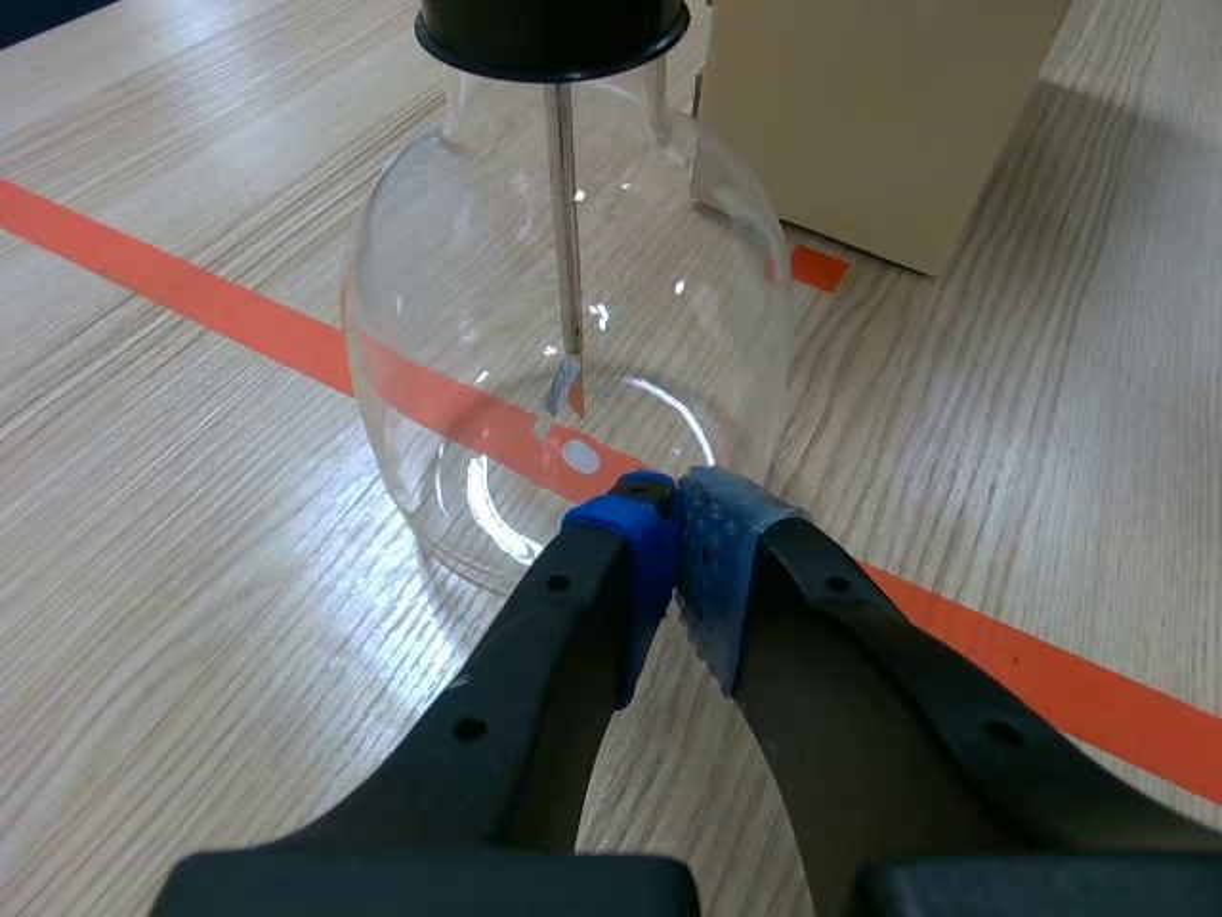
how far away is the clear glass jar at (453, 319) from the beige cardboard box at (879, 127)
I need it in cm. About 17.1 cm.
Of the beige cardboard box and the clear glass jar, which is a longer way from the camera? The beige cardboard box.
